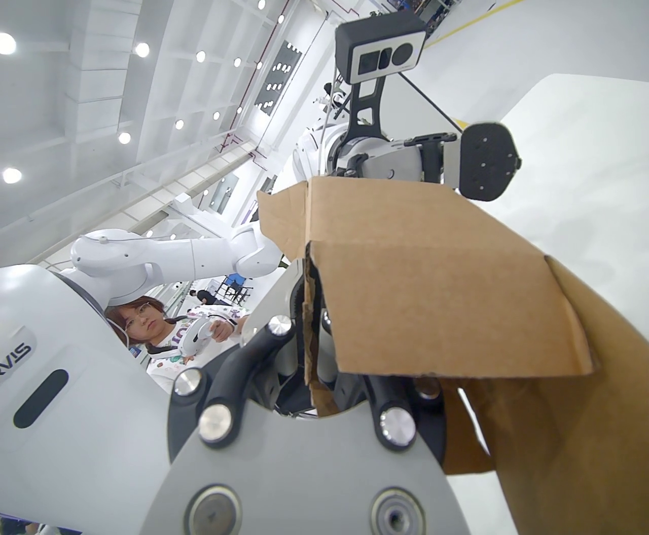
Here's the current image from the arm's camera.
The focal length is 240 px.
Query: In three-dimensional space, how far apart are the carton at <436, 284> and the surface at <149, 206>? Tell me briefly.
Result: Around 5956mm.
Query: In three-dimensional space, how far apart are the surface at <386, 16> and the surface at <500, 86>? Tell me briefly.
Result: Around 1706mm.
Query: In three-dimensional space, how far apart are the surface at <335, 316> and the surface at <189, 69>? Tell me briefly.
Result: Around 6055mm.
